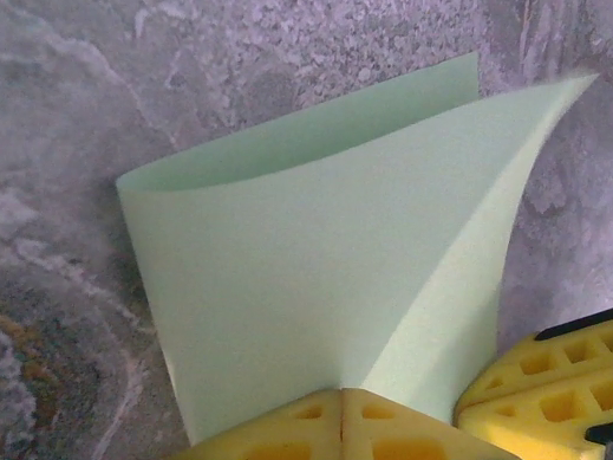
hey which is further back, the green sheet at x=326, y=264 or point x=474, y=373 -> point x=474, y=373
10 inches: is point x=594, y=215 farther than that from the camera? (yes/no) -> no
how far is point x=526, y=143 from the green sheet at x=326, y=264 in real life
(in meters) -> 0.091
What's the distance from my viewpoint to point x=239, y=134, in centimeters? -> 7.3
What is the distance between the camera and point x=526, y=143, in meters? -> 0.139
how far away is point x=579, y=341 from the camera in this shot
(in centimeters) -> 13.5
